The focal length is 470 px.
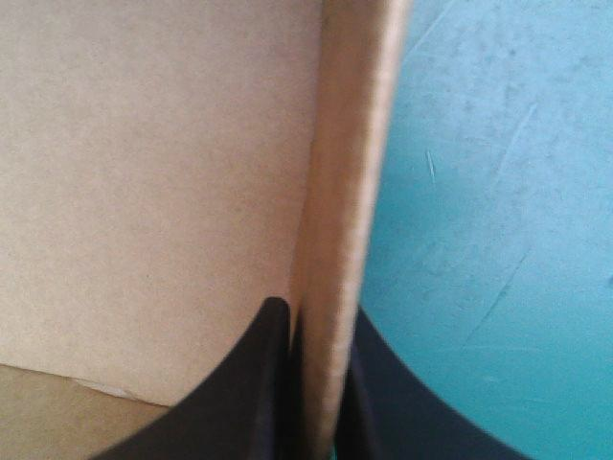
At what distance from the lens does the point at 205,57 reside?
15.7cm

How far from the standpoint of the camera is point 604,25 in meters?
0.142

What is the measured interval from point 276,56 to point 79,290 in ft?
0.380

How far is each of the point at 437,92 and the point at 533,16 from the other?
34mm

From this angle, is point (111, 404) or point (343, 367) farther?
point (111, 404)

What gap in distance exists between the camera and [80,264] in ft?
0.593

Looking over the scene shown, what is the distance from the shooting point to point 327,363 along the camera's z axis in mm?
78

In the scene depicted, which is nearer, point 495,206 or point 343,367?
point 343,367

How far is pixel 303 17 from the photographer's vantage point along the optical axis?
0.490 feet

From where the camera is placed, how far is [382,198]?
0.164 metres

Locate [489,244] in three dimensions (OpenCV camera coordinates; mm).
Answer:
(64, 13, 164)

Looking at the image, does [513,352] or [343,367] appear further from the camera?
[513,352]

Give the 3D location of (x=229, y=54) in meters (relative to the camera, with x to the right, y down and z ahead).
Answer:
(-0.025, -0.050, 0.155)

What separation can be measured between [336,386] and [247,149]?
0.102 metres

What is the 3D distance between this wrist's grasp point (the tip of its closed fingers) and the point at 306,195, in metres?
0.054

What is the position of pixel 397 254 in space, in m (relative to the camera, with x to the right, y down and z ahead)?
(0.033, 0.017, 0.169)

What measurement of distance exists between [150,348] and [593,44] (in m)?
0.185

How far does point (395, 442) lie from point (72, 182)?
0.152 meters

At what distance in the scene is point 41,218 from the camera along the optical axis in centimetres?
17.8

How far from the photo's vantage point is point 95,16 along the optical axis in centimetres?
15.6

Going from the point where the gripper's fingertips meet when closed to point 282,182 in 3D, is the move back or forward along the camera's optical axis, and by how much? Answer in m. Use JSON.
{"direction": "forward", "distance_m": 0.043}

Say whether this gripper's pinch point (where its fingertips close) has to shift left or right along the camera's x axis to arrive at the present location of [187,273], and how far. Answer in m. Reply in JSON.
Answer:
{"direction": "left", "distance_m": 0.046}

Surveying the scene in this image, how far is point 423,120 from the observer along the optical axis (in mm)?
155

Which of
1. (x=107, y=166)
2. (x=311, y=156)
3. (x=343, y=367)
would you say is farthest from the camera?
(x=107, y=166)

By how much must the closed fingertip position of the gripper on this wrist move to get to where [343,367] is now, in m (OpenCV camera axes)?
(0.005, -0.006, -0.044)

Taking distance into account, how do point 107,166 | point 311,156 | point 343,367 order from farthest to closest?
point 107,166, point 311,156, point 343,367

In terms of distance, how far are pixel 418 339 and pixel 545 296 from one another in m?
0.047
